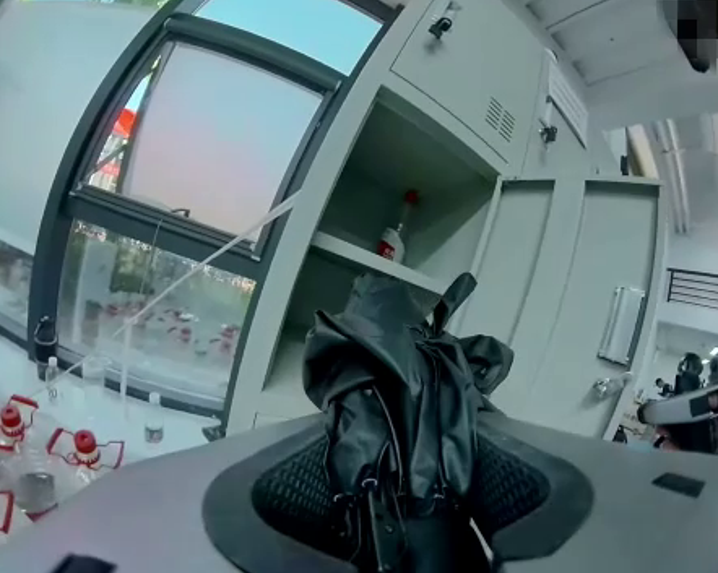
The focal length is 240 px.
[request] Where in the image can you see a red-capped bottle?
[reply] (x=402, y=232)
